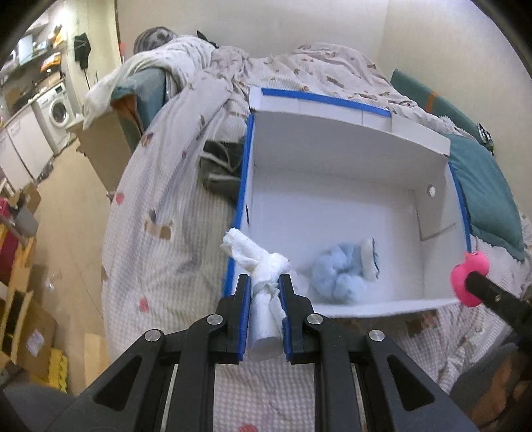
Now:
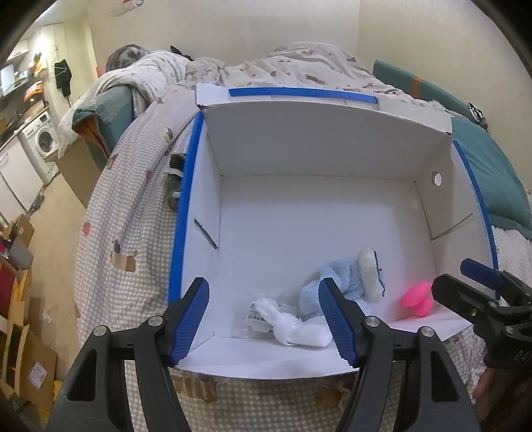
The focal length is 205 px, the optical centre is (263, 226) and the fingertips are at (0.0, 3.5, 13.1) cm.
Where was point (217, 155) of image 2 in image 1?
[256, 149]
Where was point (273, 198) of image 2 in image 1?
[296, 190]
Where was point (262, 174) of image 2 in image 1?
[288, 169]
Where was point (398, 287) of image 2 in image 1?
[390, 273]
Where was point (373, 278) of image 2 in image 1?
[370, 261]
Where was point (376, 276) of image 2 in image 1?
[372, 260]
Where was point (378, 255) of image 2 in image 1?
[376, 243]
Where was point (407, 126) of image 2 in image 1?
[410, 146]
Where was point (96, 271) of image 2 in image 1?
[131, 236]
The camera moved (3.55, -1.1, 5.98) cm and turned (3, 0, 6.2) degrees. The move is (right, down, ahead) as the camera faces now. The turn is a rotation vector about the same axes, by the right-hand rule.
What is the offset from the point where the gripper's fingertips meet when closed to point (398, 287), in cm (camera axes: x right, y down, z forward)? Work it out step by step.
Match in image 1: (390, 273)
Lens distortion: too large to triangulate
Estimated depth ≈ 22.2 cm
Right of the camera ≈ 18.0 cm
Down from the camera ≈ 8.2 cm
From the fingertips = (right, down, depth) − fingertips = (18.0, 8.2, 22.2) − (0.0, 3.5, 13.1) = (18.0, 4.7, 9.1) cm
Is that point where the fingertips would close? no
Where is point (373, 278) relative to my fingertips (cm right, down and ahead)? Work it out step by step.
Match in image 1: (370, 261)
Lens distortion: too large to triangulate
Estimated depth ≈ 19.2 cm
Right of the camera ≈ 11.8 cm
Down from the camera ≈ 5.6 cm
From the fingertips = (right, down, depth) − fingertips = (11.8, 5.6, 19.2) − (0.0, 3.5, 13.1) = (11.8, 2.1, 6.1) cm
Is that point where the fingertips would close? no
